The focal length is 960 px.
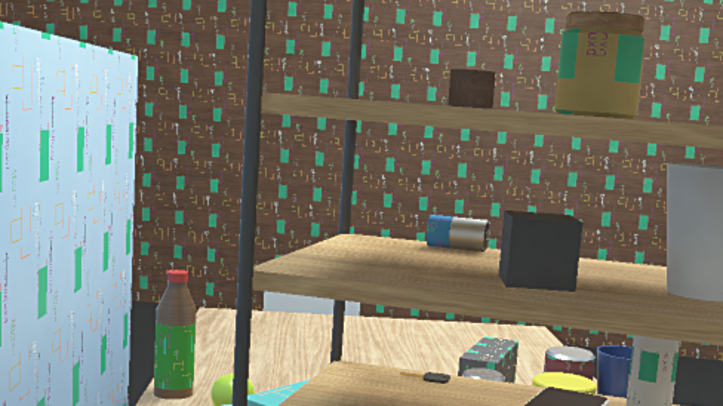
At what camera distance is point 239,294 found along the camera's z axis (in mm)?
793

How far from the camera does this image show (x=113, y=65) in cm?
179.3

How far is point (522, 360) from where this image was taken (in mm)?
1770

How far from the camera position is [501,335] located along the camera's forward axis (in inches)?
77.47
